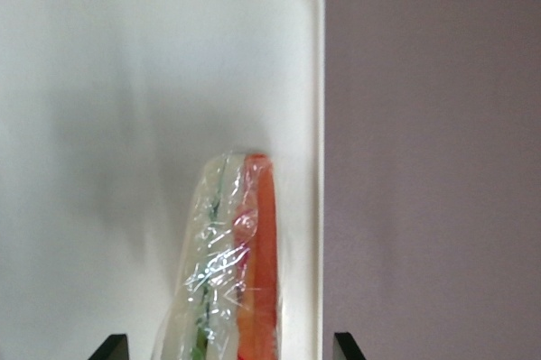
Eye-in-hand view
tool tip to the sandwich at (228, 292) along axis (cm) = 1.1
